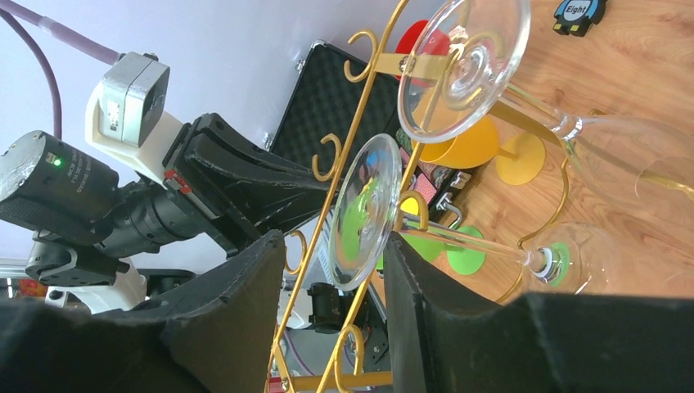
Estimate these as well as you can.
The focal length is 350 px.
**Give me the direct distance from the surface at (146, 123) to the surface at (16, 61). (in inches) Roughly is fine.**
Around 22 inches.

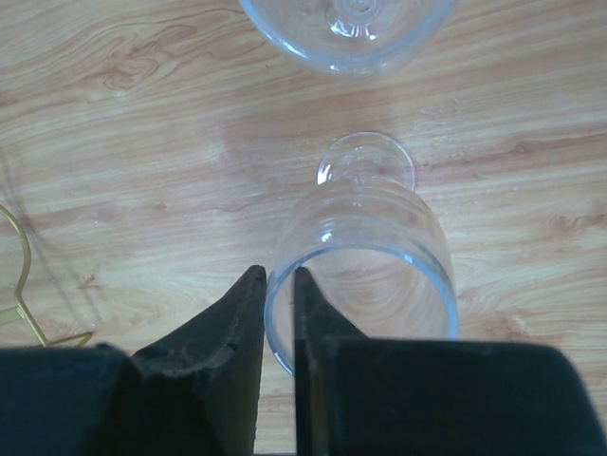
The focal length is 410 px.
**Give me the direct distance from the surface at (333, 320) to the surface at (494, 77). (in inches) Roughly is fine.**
Around 9 inches.

